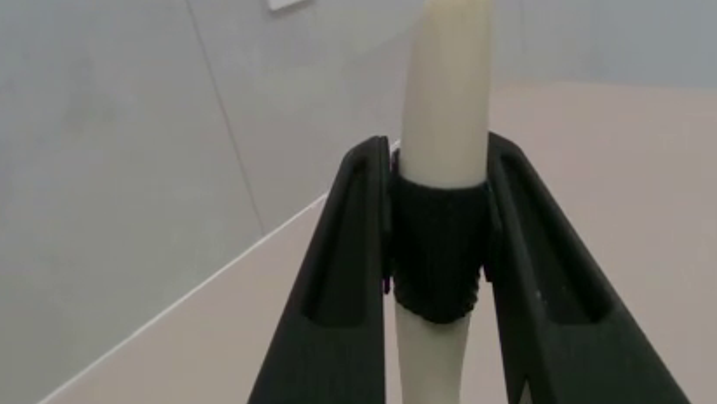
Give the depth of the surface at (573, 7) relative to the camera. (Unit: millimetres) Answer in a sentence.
The surface at (573, 7) has a depth from the camera of 1271mm.
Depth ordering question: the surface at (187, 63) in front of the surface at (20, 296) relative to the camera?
No.
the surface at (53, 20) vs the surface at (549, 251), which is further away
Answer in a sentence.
Between the surface at (53, 20) and the surface at (549, 251), the object deeper in the scene is the surface at (53, 20).
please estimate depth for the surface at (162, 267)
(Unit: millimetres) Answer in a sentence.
Along the camera's viewing axis, the surface at (162, 267) is 576mm out.
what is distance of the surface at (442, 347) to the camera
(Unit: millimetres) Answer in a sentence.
In camera coordinates, the surface at (442, 347) has a depth of 111mm.
